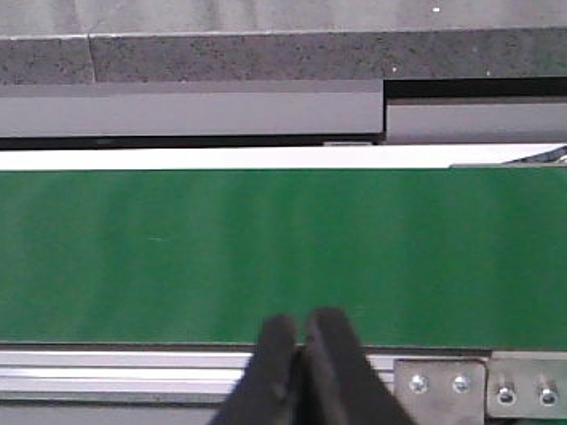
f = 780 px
Q1. Depth of the spot at [74, 45] from the viewer?
A1. 0.584 m.

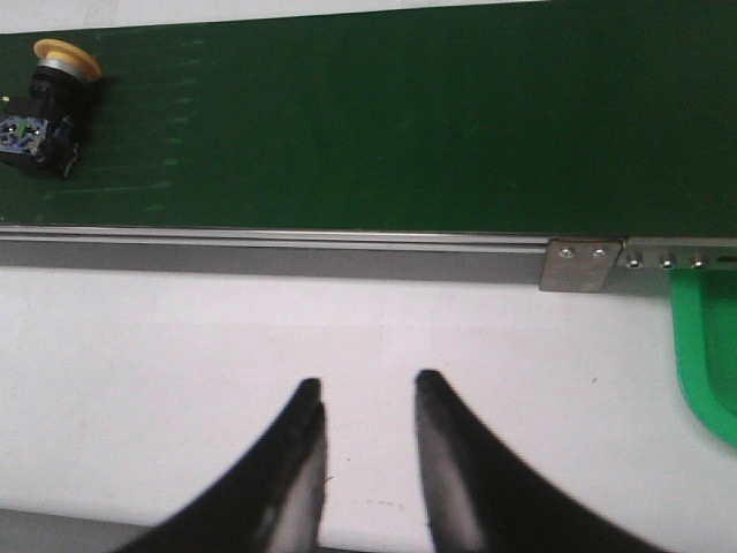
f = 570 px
Q2. Depth of the spot at [608, 385] from the viewer?
A2. 0.311 m.

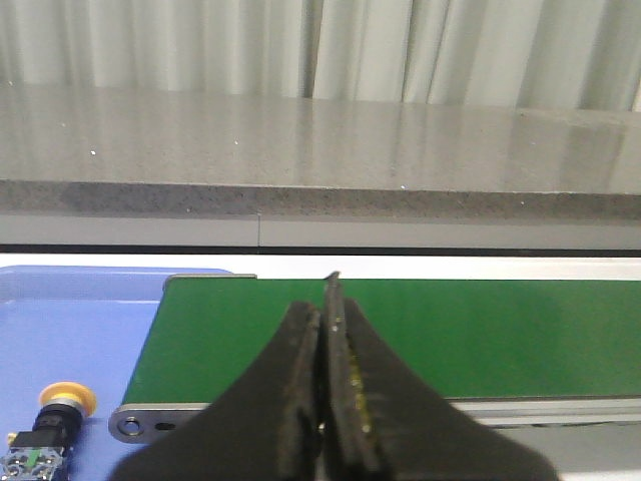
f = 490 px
Q3. Depth of the spot at [422, 213] from the viewer?
A3. 0.610 m.

